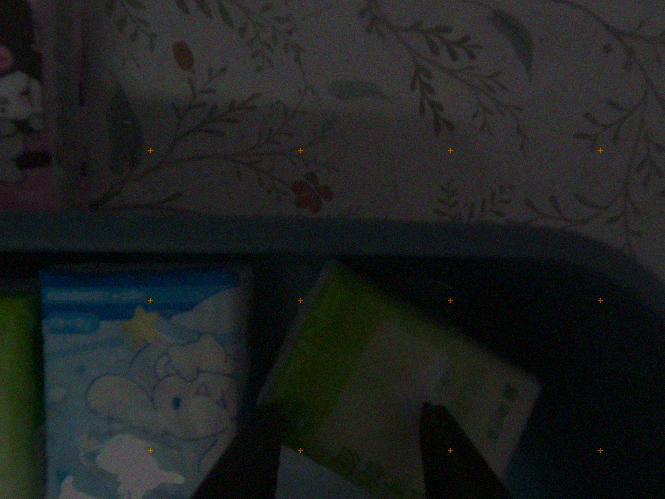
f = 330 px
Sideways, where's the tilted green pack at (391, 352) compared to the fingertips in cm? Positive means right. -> 1
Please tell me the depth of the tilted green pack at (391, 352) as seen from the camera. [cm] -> 9
